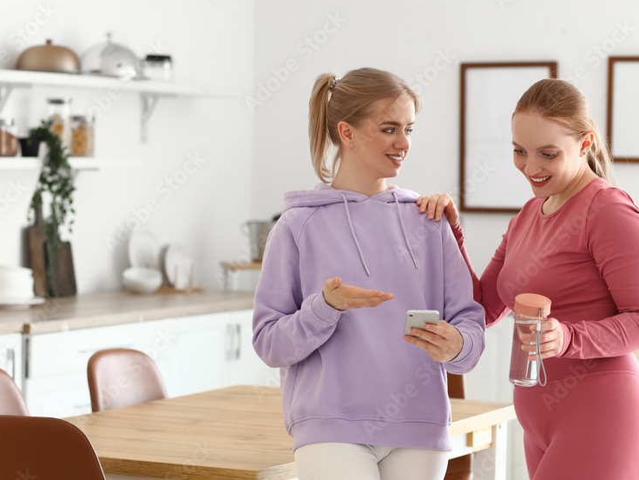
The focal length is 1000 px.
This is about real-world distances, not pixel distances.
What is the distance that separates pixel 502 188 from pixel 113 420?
2696mm

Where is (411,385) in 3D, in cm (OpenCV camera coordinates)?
(16, 25, 171)

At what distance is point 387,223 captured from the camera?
5.82ft

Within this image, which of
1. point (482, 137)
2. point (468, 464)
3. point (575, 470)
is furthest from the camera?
point (482, 137)

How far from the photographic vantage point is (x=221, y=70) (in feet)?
16.5

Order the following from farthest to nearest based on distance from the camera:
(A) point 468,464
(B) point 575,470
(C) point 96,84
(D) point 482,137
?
(D) point 482,137, (C) point 96,84, (A) point 468,464, (B) point 575,470

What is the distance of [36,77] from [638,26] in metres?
2.58

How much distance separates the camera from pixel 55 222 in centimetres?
394

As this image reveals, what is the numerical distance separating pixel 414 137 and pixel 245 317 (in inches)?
49.0

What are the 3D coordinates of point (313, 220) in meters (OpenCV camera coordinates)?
(-0.01, -0.03, 1.76)

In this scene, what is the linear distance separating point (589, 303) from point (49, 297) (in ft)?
8.82

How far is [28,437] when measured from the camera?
1.86 meters

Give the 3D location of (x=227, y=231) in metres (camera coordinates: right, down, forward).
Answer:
(-0.47, -0.04, 5.08)

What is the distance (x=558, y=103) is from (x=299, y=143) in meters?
3.33

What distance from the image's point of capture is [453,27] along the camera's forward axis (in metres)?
4.76

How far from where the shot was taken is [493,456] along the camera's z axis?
2.64 m

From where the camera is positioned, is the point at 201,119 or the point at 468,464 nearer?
the point at 468,464

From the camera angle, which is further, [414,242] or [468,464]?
[468,464]

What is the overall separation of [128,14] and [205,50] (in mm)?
530

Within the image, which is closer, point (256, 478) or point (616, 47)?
point (256, 478)

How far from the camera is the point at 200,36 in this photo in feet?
16.0

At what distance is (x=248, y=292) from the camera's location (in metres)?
4.54

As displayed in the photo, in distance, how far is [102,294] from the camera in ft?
14.1
